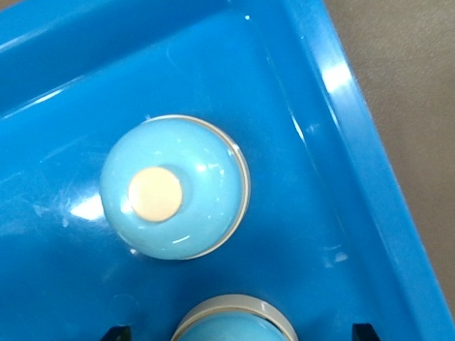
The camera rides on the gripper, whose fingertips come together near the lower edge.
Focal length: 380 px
<question>wrist cam: the blue tray at x=228, y=44 above or below the jaws' center line, how far
Answer in centimeters. No need to be exact.</question>
<answer>13 cm up in the tool frame.</answer>
<question>What's the forward offset of the blue tray at x=228, y=44 from the fingertips along the tool axis? Answer in centimeters. No need to be exact.</question>
<answer>About 2 cm.</answer>
